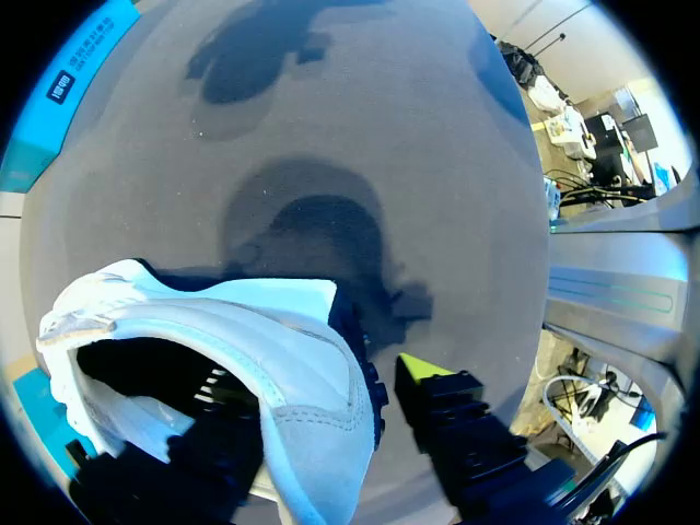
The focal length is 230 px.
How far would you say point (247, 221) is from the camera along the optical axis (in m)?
0.135

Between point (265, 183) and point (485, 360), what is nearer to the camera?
point (265, 183)

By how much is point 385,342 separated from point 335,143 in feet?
0.454

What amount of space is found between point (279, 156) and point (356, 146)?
0.051m

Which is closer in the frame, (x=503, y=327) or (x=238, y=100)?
(x=238, y=100)

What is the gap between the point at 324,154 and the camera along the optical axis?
5.42 inches

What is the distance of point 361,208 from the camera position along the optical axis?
14.3cm

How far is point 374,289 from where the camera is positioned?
147 mm

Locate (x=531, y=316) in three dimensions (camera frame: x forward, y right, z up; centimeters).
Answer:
(16.7, 17.5, -4.7)

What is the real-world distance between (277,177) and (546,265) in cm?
24.9

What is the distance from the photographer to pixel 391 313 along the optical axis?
0.150 meters

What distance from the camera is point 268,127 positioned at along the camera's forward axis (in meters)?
0.131

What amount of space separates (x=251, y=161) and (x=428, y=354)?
0.184 m

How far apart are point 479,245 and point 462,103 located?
127 millimetres

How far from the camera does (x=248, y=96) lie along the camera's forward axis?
0.127m

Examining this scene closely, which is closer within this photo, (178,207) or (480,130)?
(178,207)

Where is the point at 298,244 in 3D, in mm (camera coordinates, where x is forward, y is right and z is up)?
(140, -31, 14)

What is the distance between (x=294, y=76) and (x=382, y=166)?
104 millimetres

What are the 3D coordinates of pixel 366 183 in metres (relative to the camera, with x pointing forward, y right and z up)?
(0.142, 0.012, 0.055)

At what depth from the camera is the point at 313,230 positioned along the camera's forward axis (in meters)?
0.140

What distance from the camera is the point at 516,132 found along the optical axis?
0.154 m
